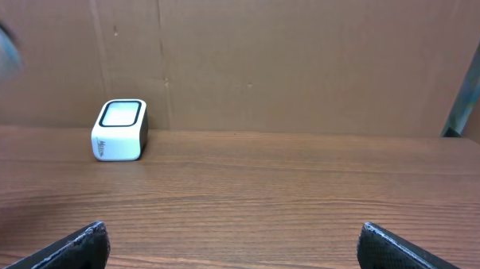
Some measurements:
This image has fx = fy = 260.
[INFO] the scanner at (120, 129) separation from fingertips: 17.7 inches
